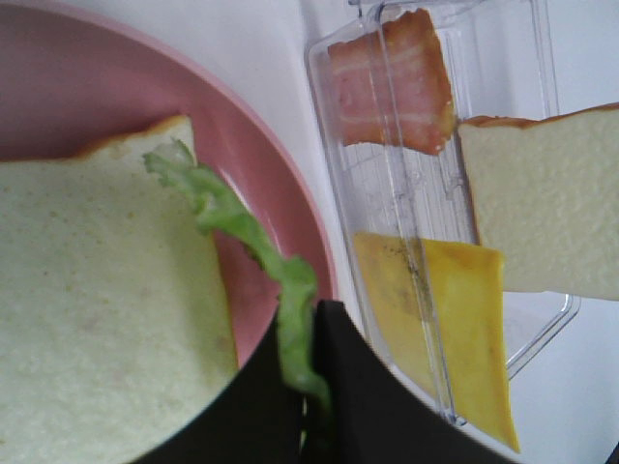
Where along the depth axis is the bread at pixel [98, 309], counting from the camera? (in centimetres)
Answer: 13.8 cm.
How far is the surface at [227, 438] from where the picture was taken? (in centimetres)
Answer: 6.5 cm.
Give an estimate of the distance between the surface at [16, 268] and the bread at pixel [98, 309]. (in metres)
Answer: 0.025 m.
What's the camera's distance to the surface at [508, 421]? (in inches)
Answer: 7.4 in.
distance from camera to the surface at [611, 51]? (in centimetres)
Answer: 43.4 cm.
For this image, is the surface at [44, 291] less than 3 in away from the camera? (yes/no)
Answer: No.
